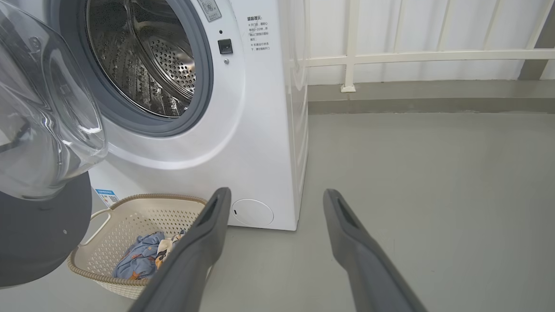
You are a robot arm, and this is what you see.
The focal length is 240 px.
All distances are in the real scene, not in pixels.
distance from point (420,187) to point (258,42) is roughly sixty-three centimetres
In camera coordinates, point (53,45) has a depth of thirty centimetres.
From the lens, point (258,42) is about thirty-four centimetres away.
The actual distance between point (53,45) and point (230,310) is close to fifty-three centimetres.
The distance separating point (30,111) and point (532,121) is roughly one hundred forty-nine centimetres.
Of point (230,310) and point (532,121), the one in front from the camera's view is point (230,310).
